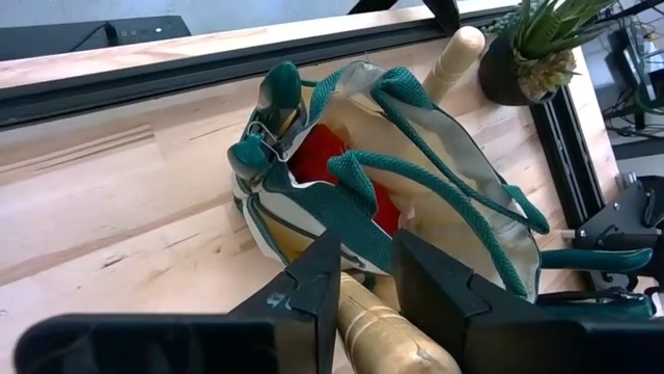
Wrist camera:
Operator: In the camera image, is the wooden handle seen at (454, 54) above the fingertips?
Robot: Yes.
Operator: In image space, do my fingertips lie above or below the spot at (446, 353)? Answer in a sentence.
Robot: The fingertips appear above the spot at (446, 353) in the picture.
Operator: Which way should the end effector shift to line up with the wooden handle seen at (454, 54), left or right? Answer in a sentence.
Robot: To center on the wooden handle seen at (454, 54), the arm must translate right.
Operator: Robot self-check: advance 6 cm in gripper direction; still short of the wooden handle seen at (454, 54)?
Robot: Yes.
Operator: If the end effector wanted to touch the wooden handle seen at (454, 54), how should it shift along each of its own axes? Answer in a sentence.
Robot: Move the gripper 5.3 cm to the right, 6.2 cm up and 9.5 cm forward.
